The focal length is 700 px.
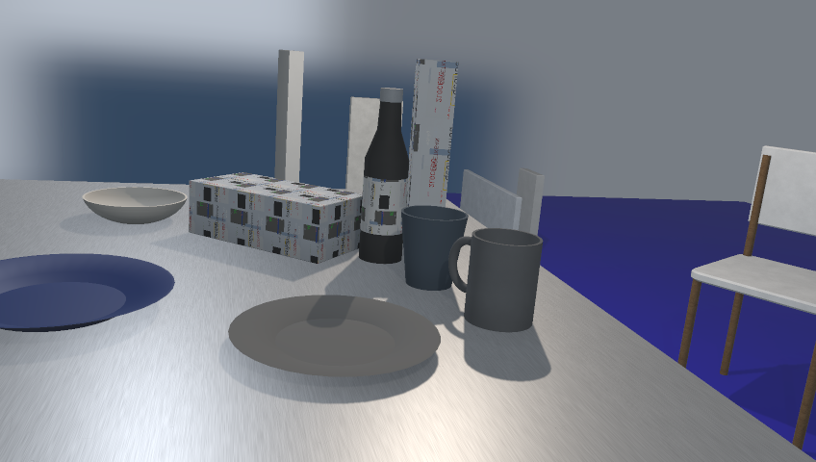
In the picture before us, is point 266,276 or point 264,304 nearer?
point 264,304

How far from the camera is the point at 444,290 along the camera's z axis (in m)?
0.853

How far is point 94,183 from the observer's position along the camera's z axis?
130.7 cm

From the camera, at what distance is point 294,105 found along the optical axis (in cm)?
365.1

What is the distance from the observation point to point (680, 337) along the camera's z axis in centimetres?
293.7

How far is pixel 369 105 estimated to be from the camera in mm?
3985

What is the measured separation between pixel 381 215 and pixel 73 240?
41.6 cm

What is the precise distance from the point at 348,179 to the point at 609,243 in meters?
1.723

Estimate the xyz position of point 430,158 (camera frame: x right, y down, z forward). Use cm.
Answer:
(3.4, -11.0, 105.8)

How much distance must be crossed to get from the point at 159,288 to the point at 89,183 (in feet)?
2.220

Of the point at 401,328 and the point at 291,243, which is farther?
the point at 291,243

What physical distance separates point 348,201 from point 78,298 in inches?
14.47

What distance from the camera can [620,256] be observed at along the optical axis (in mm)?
4171

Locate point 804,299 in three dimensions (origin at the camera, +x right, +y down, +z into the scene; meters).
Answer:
(1.148, 0.199, 2.018)

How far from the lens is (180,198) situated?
1107 millimetres

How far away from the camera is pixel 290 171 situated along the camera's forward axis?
3731 millimetres

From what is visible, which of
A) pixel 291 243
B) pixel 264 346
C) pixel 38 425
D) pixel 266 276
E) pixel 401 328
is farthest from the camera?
pixel 291 243

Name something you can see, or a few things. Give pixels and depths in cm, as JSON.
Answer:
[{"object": "box", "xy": [276, 216], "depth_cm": 93.6}]
